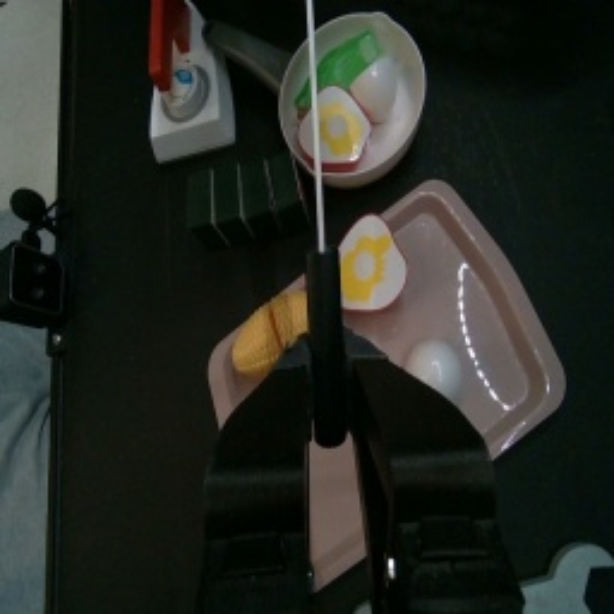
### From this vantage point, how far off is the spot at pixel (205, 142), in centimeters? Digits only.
32.8

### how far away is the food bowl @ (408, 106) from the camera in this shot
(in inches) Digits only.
11.1

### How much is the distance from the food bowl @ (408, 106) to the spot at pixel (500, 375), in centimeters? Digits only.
15.9

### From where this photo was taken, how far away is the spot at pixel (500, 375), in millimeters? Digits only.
242

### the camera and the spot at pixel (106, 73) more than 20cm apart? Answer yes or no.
Yes.

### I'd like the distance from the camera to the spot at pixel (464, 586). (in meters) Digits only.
0.064

